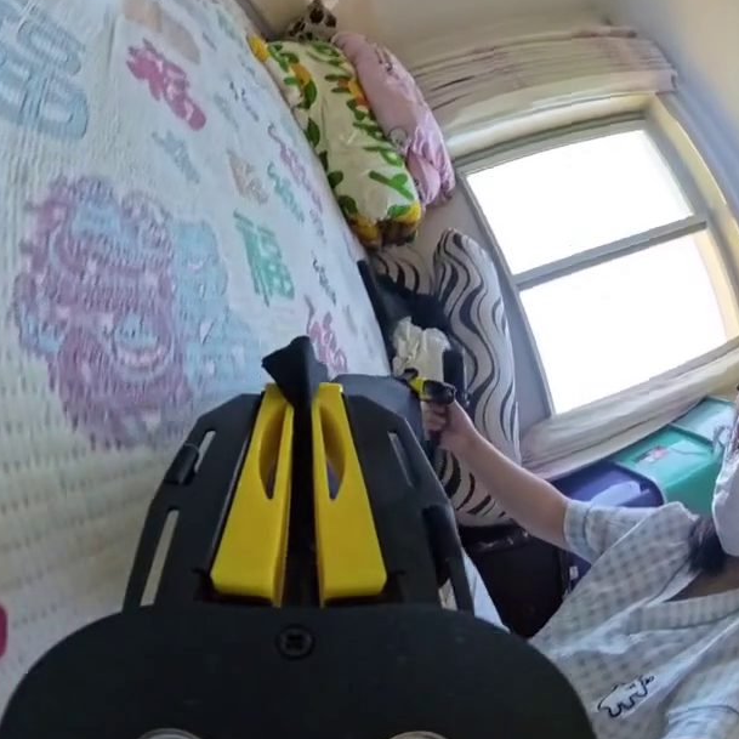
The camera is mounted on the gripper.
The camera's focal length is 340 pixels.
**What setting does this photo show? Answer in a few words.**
A bedroom, beside a bed

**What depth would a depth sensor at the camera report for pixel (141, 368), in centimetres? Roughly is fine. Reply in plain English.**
As far as I can tell, pixel (141, 368) is 15 cm from the camera.

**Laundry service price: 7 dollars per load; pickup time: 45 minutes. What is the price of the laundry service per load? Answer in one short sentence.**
The laundry service costs 7 dollars per load.

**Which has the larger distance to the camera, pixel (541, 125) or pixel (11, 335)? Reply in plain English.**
Seen from the camera, of pixel (541, 125) and pixel (11, 335) the further one is pixel (541, 125).

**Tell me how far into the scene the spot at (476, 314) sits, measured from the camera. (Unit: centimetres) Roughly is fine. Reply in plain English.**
The picture puts the spot at (476, 314) at a depth of 108 cm.

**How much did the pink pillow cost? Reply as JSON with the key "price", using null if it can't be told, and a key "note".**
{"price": null, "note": "The photo doesn't show what the pillow cost."}

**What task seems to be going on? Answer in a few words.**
Handling fabric with hand-held grippers

